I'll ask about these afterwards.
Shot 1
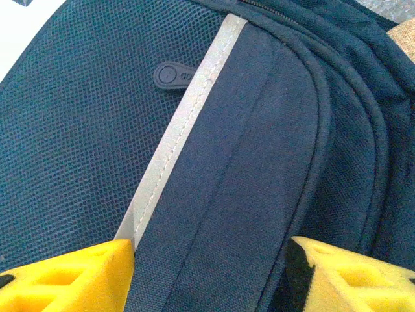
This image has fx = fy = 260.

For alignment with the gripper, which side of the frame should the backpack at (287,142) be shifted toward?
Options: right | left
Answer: left
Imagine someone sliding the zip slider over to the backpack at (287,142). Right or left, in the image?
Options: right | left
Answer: right
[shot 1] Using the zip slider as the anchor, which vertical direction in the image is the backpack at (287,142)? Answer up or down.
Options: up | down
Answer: down
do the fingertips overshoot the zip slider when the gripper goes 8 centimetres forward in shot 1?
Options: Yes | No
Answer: Yes
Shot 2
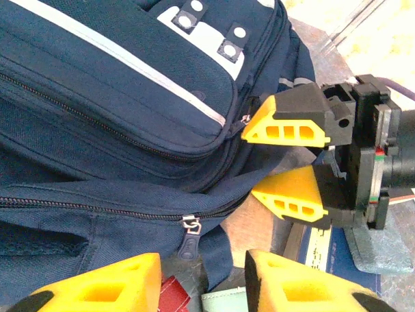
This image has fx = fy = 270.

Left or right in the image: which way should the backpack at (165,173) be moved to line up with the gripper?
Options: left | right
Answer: right
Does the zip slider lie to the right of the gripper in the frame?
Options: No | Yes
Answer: No
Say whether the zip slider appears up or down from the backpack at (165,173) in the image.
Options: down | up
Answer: down
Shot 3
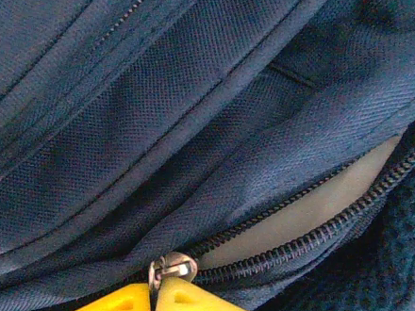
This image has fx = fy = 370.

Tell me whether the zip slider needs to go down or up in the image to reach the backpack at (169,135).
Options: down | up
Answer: up
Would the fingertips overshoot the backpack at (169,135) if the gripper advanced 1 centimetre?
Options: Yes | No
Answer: No
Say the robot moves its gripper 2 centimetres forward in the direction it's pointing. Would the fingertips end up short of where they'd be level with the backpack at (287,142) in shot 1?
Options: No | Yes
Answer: Yes
